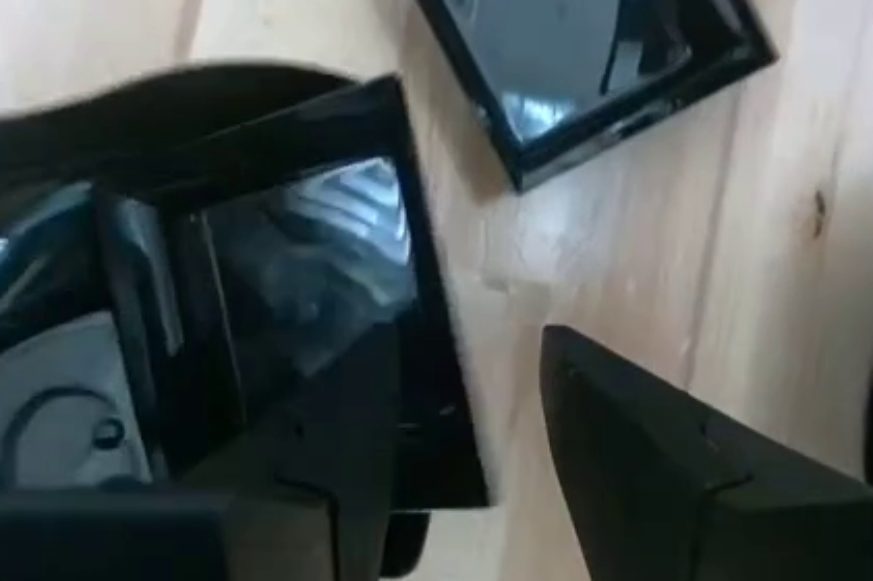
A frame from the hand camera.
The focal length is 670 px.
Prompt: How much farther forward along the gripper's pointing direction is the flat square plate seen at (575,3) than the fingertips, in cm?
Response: 5.4 cm.

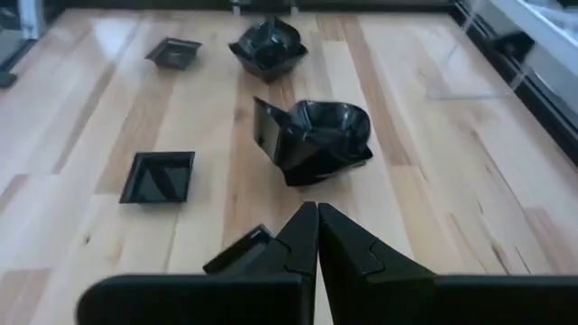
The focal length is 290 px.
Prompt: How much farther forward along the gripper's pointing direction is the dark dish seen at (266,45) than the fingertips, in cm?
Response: 34.8 cm.

